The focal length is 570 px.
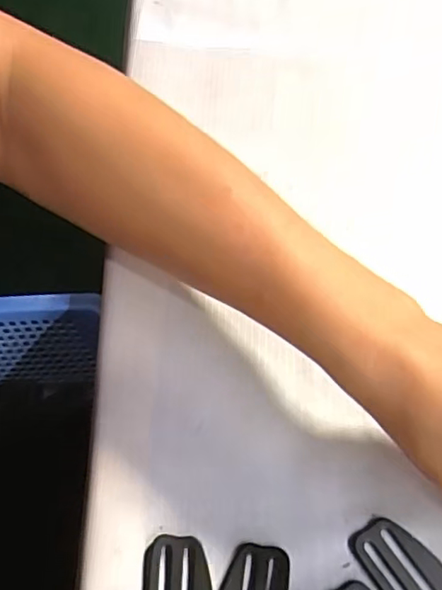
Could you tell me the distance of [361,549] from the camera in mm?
251

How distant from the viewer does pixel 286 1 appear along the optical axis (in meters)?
0.40

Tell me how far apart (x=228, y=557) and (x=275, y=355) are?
0.10 m

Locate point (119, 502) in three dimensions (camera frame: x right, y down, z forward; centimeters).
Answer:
(-4.7, 9.5, 25.1)

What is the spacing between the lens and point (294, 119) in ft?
1.29

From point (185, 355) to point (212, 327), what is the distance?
0.02 meters

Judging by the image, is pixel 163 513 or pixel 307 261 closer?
pixel 307 261

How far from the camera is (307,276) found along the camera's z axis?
8.63 inches

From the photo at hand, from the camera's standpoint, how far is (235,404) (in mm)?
275

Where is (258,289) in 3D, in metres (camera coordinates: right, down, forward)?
(0.014, -0.002, 0.227)

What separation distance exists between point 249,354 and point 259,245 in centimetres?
8.3

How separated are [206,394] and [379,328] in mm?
98

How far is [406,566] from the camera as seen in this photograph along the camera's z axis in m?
0.25

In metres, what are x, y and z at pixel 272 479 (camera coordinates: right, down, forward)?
(0.023, 0.086, 0.259)

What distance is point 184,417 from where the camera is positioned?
27.2cm

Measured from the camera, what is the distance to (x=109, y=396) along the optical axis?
0.27m

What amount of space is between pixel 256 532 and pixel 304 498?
0.089 feet

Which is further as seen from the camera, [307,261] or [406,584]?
[406,584]

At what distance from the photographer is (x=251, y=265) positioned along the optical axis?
22.4cm

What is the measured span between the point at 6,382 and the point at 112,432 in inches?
7.48
